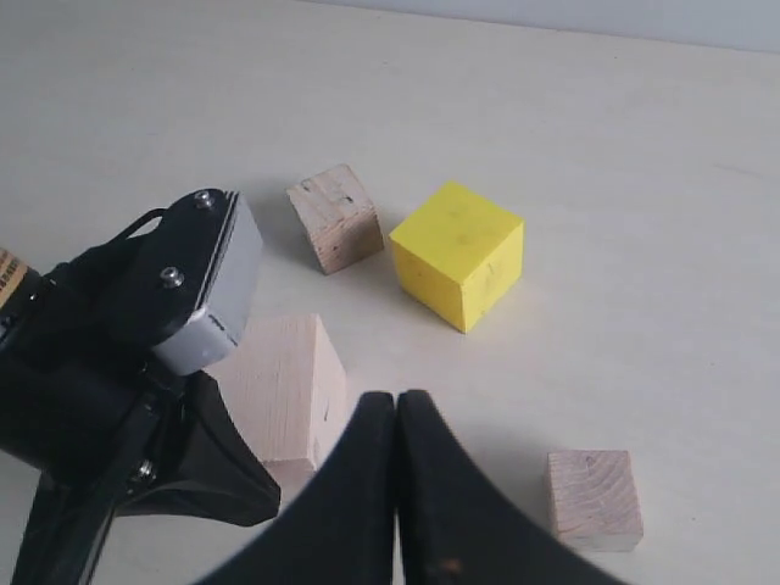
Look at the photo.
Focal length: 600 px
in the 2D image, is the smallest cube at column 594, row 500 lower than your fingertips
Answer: yes
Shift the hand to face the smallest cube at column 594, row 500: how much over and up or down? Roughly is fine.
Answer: 0.10 metres right and 0.13 metres down
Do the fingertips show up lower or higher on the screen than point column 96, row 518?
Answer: higher
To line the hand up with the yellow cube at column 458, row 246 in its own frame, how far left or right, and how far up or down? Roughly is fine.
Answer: 0.04 metres right and 0.04 metres down
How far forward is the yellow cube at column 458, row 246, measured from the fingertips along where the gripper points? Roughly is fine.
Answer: 0.24 metres
